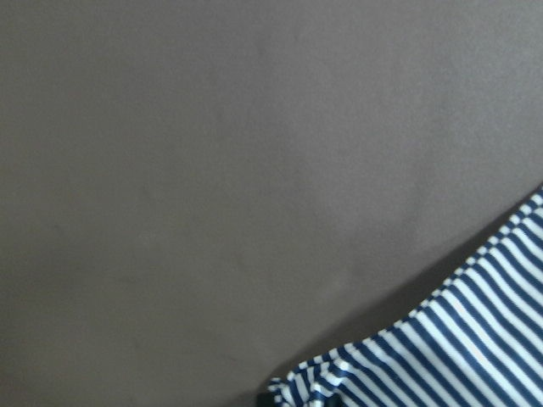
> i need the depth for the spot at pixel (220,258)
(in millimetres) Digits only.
150
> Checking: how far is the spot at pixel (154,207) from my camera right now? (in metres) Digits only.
0.147
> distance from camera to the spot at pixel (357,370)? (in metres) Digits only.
0.143
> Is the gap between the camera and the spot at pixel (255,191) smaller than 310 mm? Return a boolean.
true
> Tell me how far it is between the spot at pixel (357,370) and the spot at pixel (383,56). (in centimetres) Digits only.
11.5
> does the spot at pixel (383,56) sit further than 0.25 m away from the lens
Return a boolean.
false
